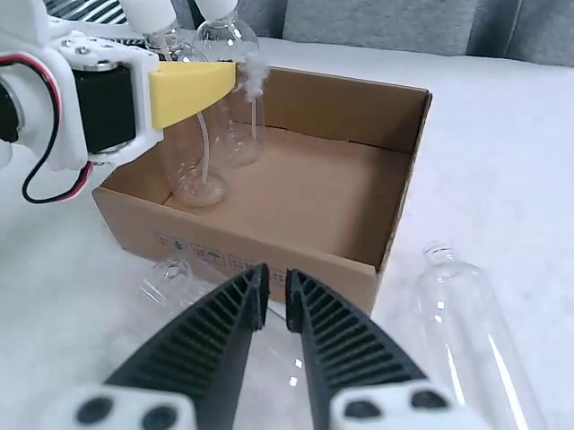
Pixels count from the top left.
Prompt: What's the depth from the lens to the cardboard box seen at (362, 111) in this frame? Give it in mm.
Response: roughly 307 mm

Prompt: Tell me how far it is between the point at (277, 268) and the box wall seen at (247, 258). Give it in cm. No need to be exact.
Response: roughly 2 cm

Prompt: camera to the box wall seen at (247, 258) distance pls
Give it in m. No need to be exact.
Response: roughly 0.22 m

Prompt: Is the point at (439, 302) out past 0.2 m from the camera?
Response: yes

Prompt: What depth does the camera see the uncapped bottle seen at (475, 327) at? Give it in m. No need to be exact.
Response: roughly 0.23 m

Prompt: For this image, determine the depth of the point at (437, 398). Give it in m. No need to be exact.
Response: roughly 0.08 m

